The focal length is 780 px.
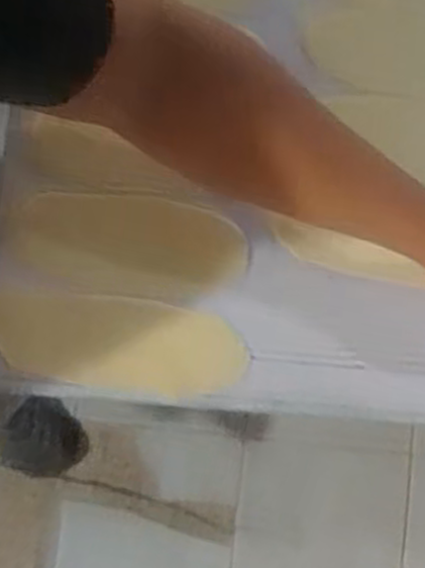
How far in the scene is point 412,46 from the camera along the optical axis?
657 mm

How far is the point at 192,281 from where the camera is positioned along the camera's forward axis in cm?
62.2

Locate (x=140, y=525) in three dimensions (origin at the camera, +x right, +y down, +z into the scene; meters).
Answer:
(-0.127, 0.432, 1.418)

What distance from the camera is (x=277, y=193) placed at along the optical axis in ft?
1.586

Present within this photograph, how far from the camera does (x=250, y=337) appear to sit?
2.015ft

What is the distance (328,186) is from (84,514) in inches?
43.25

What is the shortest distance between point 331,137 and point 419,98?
0.752 feet

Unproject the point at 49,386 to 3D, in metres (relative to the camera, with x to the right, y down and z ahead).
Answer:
(-0.124, 0.079, 0.614)

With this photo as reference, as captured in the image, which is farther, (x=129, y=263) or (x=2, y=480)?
(x=2, y=480)

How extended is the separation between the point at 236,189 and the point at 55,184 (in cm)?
20.0

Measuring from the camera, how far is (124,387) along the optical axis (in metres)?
0.614

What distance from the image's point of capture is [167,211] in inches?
24.80

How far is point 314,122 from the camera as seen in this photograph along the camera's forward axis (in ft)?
1.494

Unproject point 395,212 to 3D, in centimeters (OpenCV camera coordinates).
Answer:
(11.3, -4.4, 47.7)

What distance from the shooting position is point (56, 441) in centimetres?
141.6

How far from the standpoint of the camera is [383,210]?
1.569ft

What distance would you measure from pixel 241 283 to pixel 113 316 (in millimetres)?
104

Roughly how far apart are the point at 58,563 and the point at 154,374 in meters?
0.928

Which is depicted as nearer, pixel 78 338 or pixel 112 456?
pixel 78 338

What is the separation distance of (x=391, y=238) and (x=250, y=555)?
103.0cm

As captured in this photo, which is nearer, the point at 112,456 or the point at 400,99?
the point at 400,99
